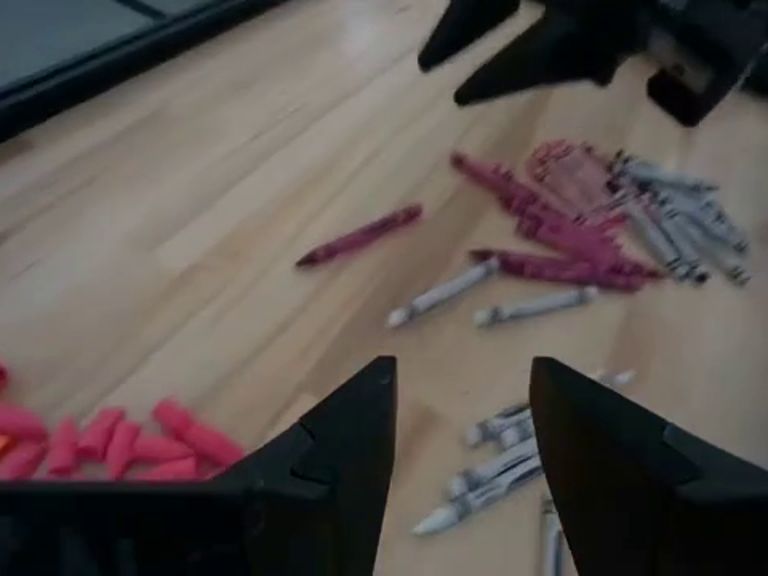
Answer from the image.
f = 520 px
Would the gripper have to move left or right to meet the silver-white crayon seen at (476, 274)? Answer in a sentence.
The silver-white crayon seen at (476, 274) lies to the gripper's right.
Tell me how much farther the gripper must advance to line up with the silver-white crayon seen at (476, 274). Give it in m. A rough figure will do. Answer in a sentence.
The remaining forward travel before the fingers are even with the silver-white crayon seen at (476, 274) is 0.20 m.
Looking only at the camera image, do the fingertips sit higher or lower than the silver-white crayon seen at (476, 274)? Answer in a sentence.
The fingertips are lower in the camera image.
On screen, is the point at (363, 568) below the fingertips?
Yes.
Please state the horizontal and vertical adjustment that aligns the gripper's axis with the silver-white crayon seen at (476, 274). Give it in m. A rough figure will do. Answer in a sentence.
To line the gripper up with the silver-white crayon seen at (476, 274) in its own frame, it should move 0.02 m right and 0.04 m down.
